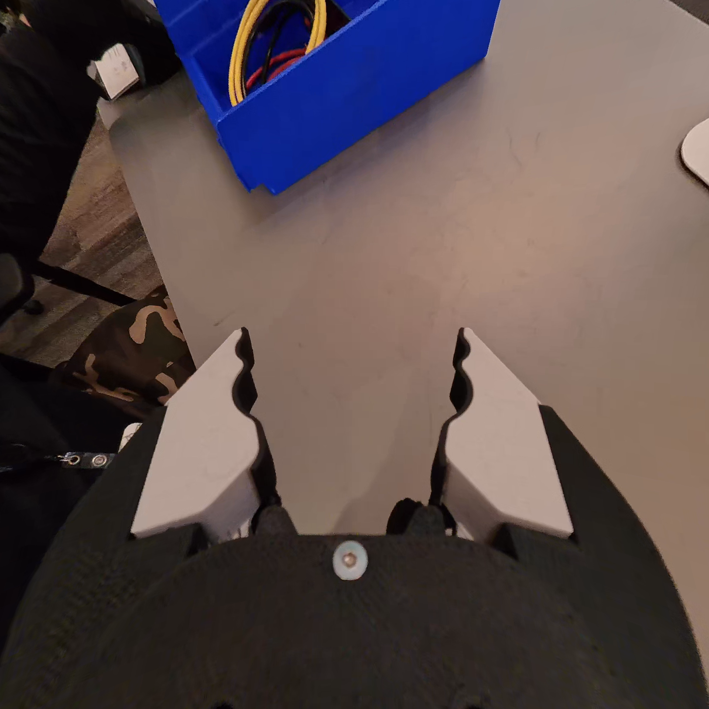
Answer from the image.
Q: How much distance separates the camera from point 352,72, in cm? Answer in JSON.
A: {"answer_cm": 25.6}
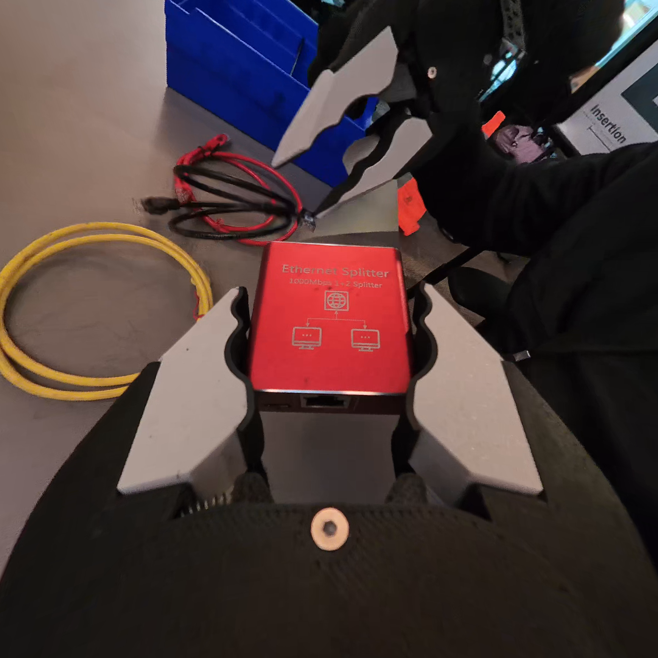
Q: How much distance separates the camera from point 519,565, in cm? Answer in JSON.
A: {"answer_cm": 4.6}
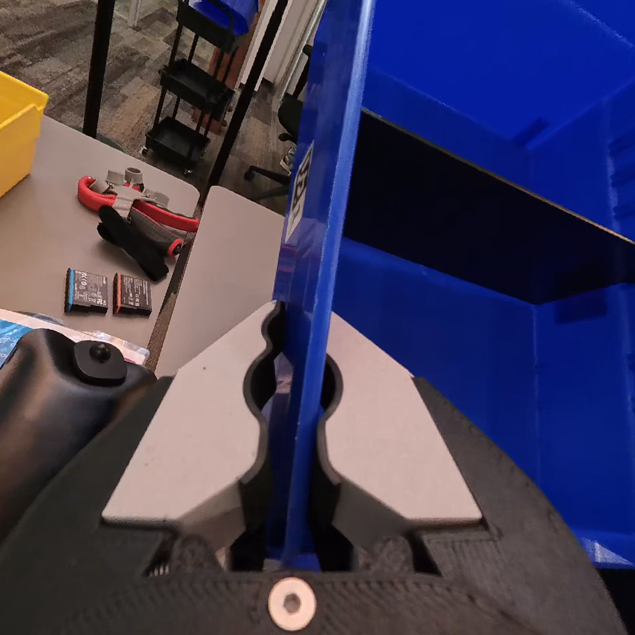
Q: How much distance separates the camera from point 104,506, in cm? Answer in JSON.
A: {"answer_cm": 6.1}
